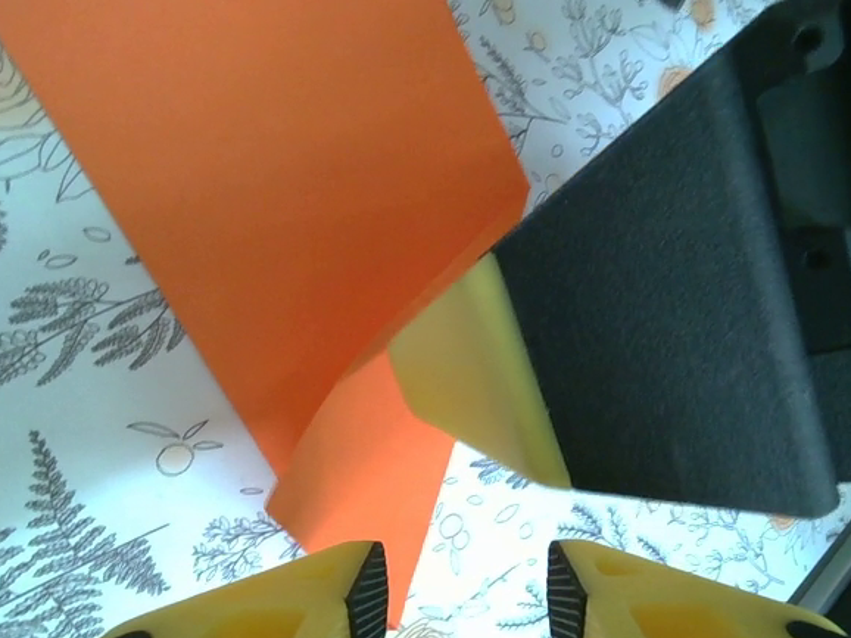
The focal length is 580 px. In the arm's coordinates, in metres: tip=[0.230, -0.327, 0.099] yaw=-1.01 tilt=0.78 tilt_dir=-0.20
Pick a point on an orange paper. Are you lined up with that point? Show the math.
Orange paper: pixel (302, 162)
Going straight down, the gripper lands at: (302, 498)
Offset right in the image: about -0.002 m
Offset up in the image: about 0.096 m
Image right, in the arm's axes = (cos(yaw), sin(yaw)) = (cos(-1.01), sin(-1.01)) = (0.532, -0.847)
Image up, in the arm's axes = (-sin(yaw), cos(yaw)) = (0.847, 0.532)
Move = offset right * image right + offset up * image up = -0.002 * (0.532, -0.847) + 0.096 * (0.847, 0.532) = (0.080, 0.053) m
New position = tip + move = (0.230, -0.327) + (0.080, 0.053) = (0.310, -0.274) m
Length of the move = sqrt(0.080^2 + 0.053^2) = 0.096 m
Lined up (within 0.02 m)? 0.096 >= 0.02, so no
